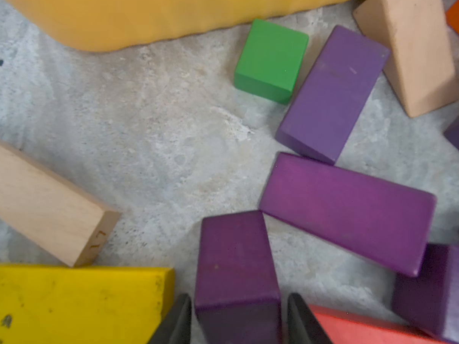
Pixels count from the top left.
Question: If a pan meant to centre the yellow bar at <12, 309> went the right way but far too far, which edge of the view would the yellow bar at <12, 309> drift toward, right or left?
Answer: Right.

Question: If the image were rotated by 180 degrees, would the yellow bar at <12, 309> lie to the left or right of the purple cube at <319, 121>?
Answer: Right.

